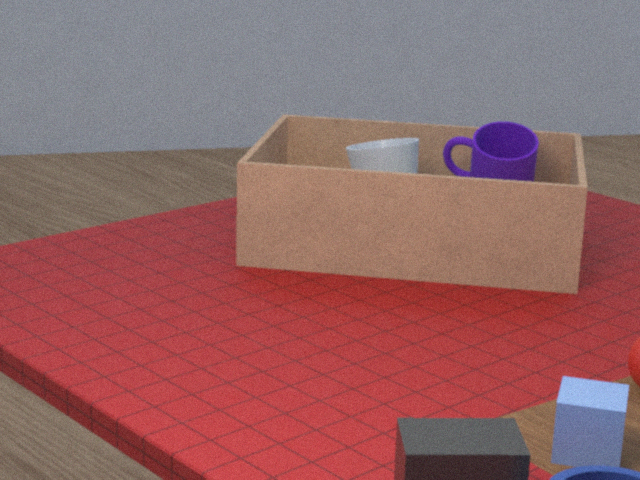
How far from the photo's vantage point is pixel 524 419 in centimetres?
106.1

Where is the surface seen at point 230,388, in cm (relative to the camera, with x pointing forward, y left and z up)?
(110.4, 7.9, -13.1)

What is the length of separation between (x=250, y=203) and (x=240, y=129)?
3.116 metres

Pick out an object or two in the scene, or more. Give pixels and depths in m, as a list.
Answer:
- mug (499, 146): 1.511 m

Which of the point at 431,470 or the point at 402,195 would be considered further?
the point at 402,195

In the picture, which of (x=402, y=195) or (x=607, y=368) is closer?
(x=607, y=368)

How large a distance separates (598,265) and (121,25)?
307.8 centimetres

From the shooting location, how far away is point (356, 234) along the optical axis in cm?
138.2

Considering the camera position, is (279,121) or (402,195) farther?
(279,121)

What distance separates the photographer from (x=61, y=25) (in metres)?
4.213

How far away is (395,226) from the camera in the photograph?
1371mm

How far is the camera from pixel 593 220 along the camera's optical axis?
1.625 m

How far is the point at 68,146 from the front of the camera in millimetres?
4344

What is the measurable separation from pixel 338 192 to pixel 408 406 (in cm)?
35.5

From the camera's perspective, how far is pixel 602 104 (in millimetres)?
4810

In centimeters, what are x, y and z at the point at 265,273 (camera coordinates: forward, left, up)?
(139.4, 6.1, -3.7)

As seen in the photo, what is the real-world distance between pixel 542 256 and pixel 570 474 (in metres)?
0.508

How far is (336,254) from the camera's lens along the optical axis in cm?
139.3
